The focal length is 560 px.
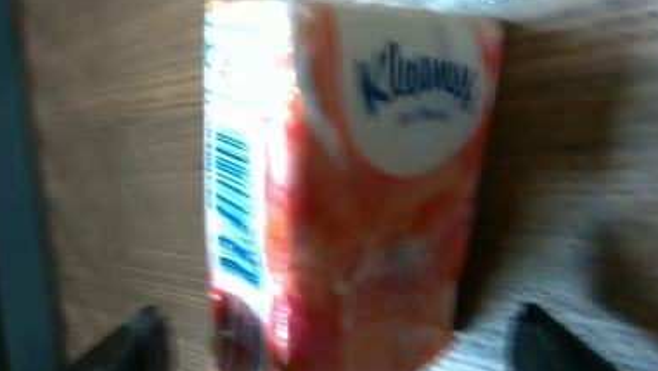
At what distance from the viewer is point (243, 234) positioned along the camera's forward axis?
0.281 ft

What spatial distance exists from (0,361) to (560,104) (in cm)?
34.4

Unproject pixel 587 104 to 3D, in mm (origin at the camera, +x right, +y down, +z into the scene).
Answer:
(45, -14, 96)

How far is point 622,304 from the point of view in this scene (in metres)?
0.099

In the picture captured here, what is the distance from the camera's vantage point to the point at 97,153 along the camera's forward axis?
262 mm

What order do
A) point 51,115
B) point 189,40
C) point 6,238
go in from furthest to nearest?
point 6,238
point 51,115
point 189,40

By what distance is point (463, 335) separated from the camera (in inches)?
4.95

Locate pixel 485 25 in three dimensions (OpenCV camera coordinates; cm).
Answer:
(2.9, -3.0, 10.1)

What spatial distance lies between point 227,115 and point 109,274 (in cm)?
21.6

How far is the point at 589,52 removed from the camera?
94 millimetres

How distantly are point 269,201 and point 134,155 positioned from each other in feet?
0.554

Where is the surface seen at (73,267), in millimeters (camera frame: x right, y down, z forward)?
(-137, 44, 309)

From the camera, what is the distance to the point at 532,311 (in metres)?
0.090

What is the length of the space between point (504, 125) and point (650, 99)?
2.7 cm

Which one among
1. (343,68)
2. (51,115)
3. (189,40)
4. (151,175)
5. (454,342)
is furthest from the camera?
(51,115)

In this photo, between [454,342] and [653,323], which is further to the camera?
[454,342]

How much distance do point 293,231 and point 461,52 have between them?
0.140ft

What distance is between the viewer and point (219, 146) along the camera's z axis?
87 millimetres

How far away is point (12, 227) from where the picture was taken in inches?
13.05

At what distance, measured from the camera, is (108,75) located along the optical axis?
0.240 metres

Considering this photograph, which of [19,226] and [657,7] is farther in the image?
[19,226]

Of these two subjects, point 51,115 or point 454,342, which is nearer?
point 454,342

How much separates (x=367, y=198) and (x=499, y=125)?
0.039m
